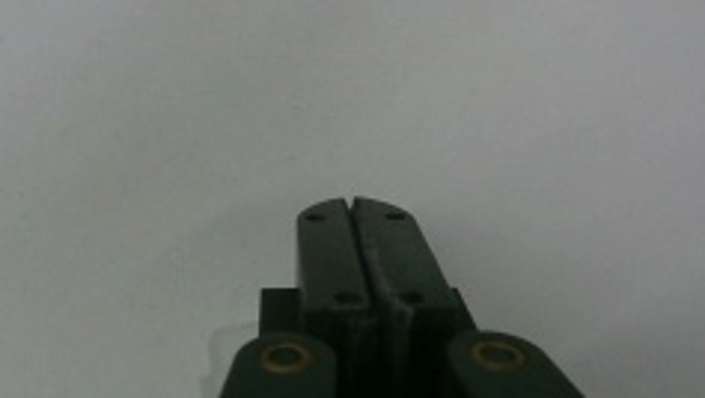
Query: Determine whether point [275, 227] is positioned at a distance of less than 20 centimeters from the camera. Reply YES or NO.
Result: YES.
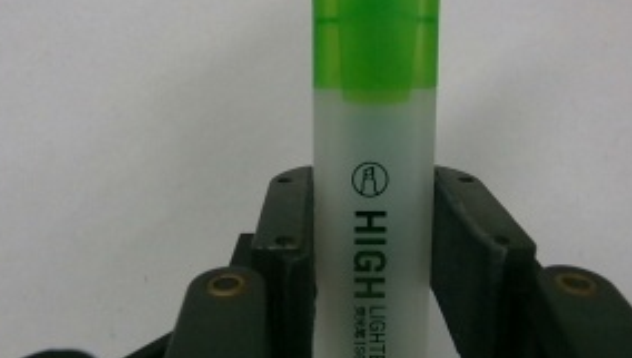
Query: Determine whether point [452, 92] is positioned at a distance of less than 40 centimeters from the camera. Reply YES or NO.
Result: YES.
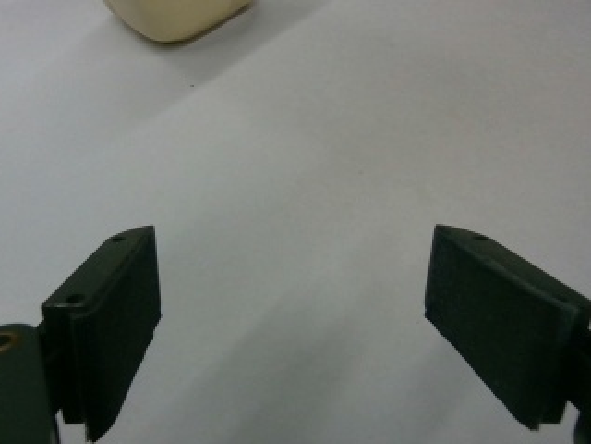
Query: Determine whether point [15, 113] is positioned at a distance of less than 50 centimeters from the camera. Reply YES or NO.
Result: YES.
